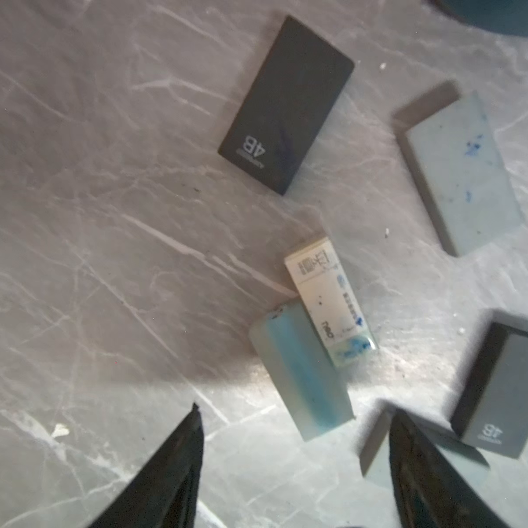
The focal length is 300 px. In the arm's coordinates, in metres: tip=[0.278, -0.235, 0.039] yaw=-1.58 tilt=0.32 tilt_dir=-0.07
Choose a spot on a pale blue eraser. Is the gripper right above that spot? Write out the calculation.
Pale blue eraser: at (309, 383)
Where the gripper would land: (298, 404)
Offset right in the picture: about 0.004 m
Offset up in the picture: about 0.007 m
Picture right, in the arm's axes = (cos(yaw), sin(yaw)) = (cos(-1.58), sin(-1.58)) = (-0.009, -1.000)
Picture up, in the arm's axes = (-sin(yaw), cos(yaw)) = (1.000, -0.009)
Move = offset right * picture right + offset up * picture up = 0.004 * (-0.009, -1.000) + 0.007 * (1.000, -0.009) = (0.007, -0.004) m
New position = tip + move = (0.278, -0.235) + (0.007, -0.004) = (0.285, -0.239) m
Length of the move = sqrt(0.007^2 + (-0.004)^2) = 0.008 m
Lined up (within 0.02 m)? 0.008 < 0.02, so yes
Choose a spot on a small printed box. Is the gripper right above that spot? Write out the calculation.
Small printed box: at (315, 266)
Where the gripper would land: (298, 404)
Offset right in the picture: about 0.006 m
Offset up in the picture: about 0.047 m
Picture right, in the arm's axes = (cos(yaw), sin(yaw)) = (cos(-1.58), sin(-1.58)) = (-0.009, -1.000)
Picture up, in the arm's axes = (-sin(yaw), cos(yaw)) = (1.000, -0.009)
Move = offset right * picture right + offset up * picture up = 0.006 * (-0.009, -1.000) + 0.047 * (1.000, -0.009) = (0.047, -0.006) m
New position = tip + move = (0.278, -0.235) + (0.047, -0.006) = (0.325, -0.241) m
Length of the move = sqrt(0.047^2 + (-0.006)^2) = 0.047 m
Lined up (within 0.02 m)? 0.047 >= 0.02, so no
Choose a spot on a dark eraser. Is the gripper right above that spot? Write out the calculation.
Dark eraser: at (300, 79)
Where the gripper would land: (298, 404)
Offset right in the picture: about 0.001 m
Offset up in the picture: about 0.102 m
Picture right, in the arm's axes = (cos(yaw), sin(yaw)) = (cos(-1.58), sin(-1.58)) = (-0.009, -1.000)
Picture up, in the arm's axes = (-sin(yaw), cos(yaw)) = (1.000, -0.009)
Move = offset right * picture right + offset up * picture up = 0.001 * (-0.009, -1.000) + 0.102 * (1.000, -0.009) = (0.102, -0.002) m
New position = tip + move = (0.278, -0.235) + (0.102, -0.002) = (0.380, -0.237) m
Length of the move = sqrt(0.102^2 + (-0.002)^2) = 0.102 m
Lined up (within 0.02 m)? 0.102 >= 0.02, so no
